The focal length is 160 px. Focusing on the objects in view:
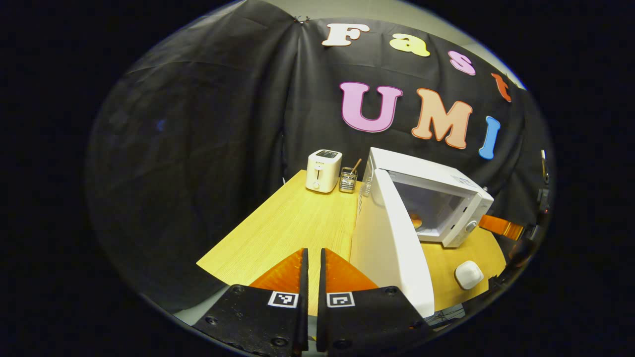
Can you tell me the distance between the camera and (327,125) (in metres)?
0.857

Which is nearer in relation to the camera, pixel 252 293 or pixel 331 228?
pixel 252 293

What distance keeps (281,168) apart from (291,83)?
0.638 meters

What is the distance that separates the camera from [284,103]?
0.841 m

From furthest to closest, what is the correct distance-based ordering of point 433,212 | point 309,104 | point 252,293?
1. point 309,104
2. point 433,212
3. point 252,293

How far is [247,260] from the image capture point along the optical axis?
31.7 centimetres

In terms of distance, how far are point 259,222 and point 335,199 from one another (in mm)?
327

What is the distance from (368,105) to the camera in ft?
2.385

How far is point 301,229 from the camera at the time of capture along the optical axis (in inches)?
18.16

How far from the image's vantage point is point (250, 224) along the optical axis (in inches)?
17.32

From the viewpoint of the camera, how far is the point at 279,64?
67.1 centimetres

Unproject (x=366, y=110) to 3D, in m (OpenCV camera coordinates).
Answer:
(0.260, -0.425, 0.744)

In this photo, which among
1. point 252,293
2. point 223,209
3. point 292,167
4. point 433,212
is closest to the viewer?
point 252,293

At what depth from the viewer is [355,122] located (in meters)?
0.796

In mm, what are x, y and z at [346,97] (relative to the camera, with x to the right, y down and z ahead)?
(156, -523, 753)

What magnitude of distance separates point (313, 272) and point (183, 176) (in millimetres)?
519

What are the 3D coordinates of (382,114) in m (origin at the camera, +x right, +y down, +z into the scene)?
(0.336, -0.394, 0.719)

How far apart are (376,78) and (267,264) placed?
1012 millimetres

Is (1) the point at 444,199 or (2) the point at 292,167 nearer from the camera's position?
(1) the point at 444,199

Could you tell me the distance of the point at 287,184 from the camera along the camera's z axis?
2.389 feet

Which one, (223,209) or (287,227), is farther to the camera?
(223,209)

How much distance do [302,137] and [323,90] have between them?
0.347 m

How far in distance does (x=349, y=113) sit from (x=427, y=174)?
23.69 inches
